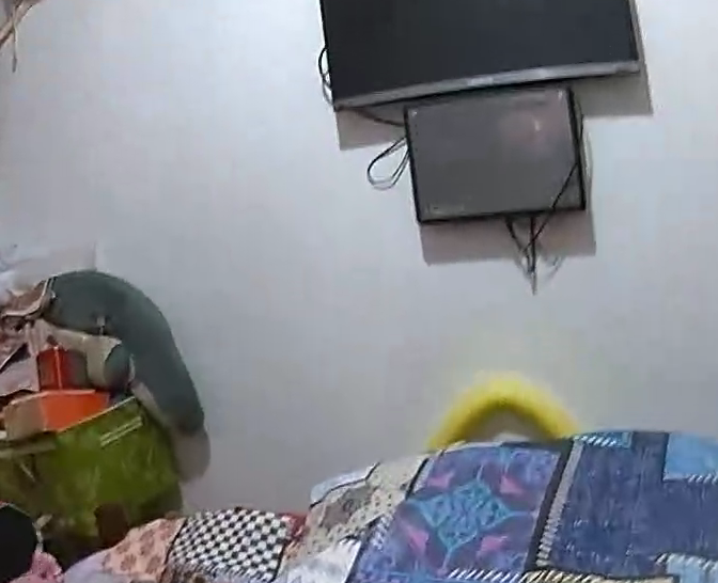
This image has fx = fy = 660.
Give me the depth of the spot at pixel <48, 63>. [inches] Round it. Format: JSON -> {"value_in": 78}
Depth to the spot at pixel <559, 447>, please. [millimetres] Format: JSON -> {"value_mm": 834}
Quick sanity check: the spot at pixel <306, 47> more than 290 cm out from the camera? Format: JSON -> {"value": false}
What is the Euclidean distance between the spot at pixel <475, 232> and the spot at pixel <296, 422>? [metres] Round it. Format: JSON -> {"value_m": 0.71}
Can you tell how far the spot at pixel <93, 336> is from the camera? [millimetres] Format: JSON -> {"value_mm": 1766}
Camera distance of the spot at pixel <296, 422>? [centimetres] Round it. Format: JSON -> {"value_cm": 180}
